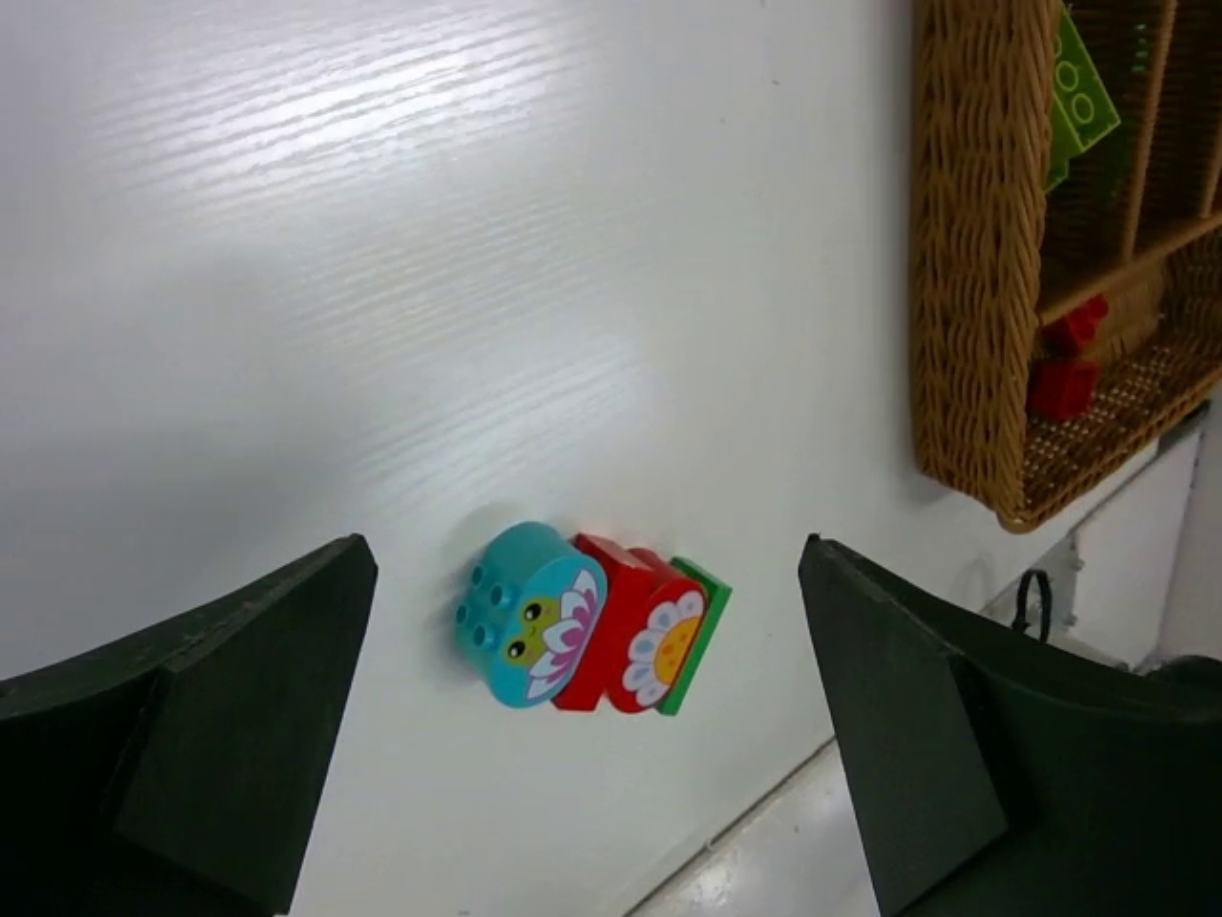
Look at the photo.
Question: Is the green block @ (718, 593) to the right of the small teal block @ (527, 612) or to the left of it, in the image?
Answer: right

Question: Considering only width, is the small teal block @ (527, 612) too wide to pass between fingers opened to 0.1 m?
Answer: no

